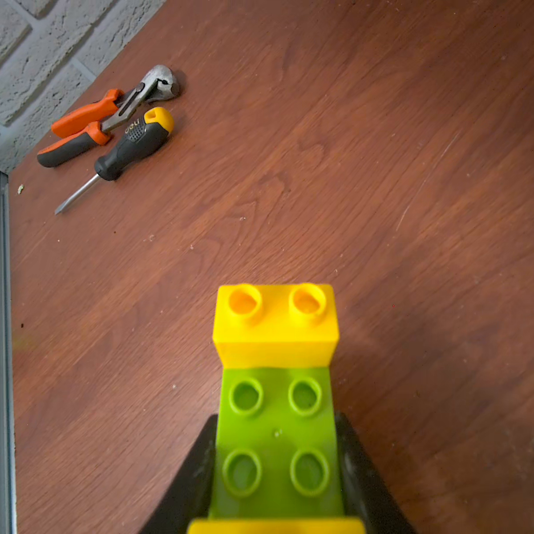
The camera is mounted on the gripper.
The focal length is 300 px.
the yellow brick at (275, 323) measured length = 33mm.
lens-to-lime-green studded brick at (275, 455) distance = 76mm.
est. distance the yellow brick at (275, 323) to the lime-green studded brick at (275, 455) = 31mm.
